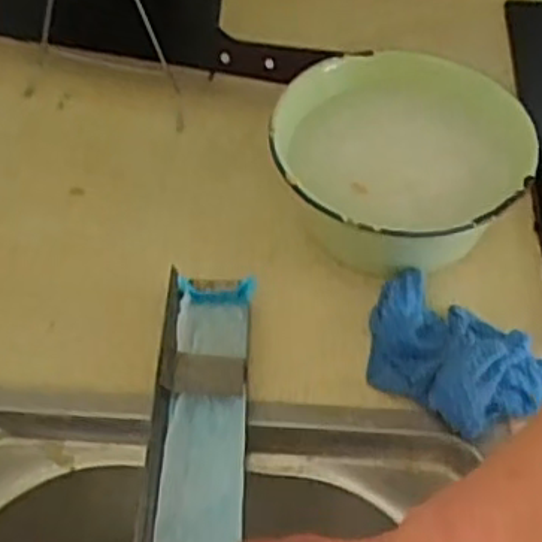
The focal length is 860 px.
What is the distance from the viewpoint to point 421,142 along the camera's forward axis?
621 mm

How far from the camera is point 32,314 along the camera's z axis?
59.9 cm

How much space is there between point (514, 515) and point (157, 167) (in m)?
0.446

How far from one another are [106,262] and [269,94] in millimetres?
189

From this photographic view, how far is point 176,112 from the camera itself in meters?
0.714

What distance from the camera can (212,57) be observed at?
698 mm

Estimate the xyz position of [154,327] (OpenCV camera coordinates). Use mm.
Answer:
(-78, 38, 588)

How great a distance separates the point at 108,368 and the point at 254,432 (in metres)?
0.108

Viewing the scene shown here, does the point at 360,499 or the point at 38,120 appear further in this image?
the point at 38,120

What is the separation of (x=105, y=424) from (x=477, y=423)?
0.232m

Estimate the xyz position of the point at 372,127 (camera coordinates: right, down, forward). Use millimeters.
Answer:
(75, -106, 627)

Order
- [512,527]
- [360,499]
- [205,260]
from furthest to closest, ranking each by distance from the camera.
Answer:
[205,260], [360,499], [512,527]

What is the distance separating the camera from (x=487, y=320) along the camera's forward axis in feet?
1.953

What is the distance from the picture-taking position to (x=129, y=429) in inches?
21.79

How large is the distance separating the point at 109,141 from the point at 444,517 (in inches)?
18.62

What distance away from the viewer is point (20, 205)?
0.665 metres

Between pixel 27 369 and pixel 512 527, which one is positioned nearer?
pixel 512 527

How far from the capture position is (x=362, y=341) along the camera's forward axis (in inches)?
22.78

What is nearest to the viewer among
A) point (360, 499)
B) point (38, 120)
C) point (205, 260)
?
point (360, 499)

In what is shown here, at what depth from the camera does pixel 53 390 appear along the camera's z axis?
1.859 feet

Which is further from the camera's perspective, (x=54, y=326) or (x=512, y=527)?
(x=54, y=326)

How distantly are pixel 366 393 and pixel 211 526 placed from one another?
5.07 inches

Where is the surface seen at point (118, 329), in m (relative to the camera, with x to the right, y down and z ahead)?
(-0.103, 0.039, 0.591)
